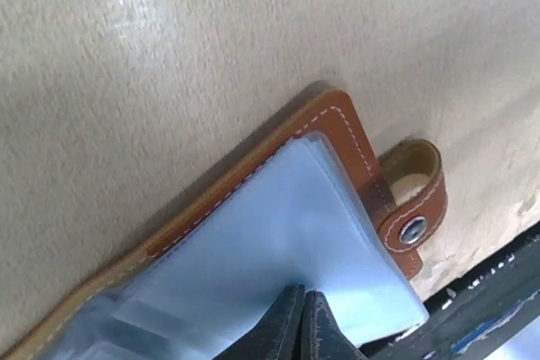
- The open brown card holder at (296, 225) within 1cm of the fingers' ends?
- no
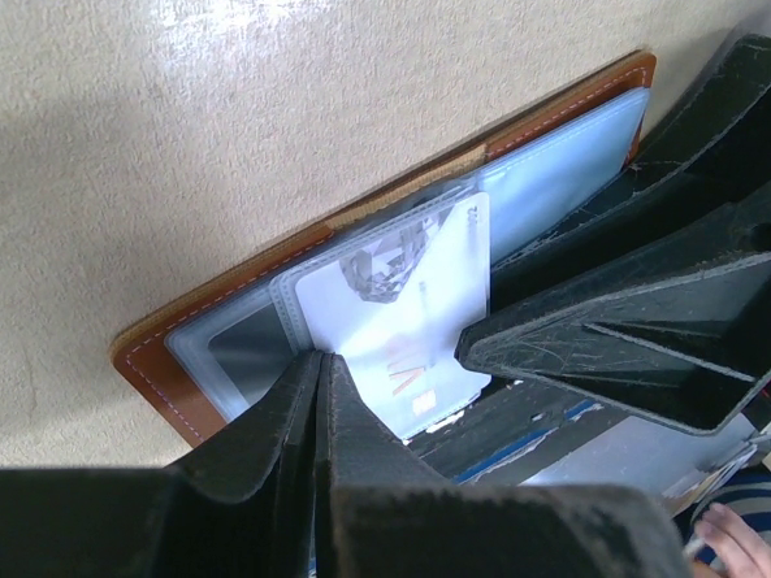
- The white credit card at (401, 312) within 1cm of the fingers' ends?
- no
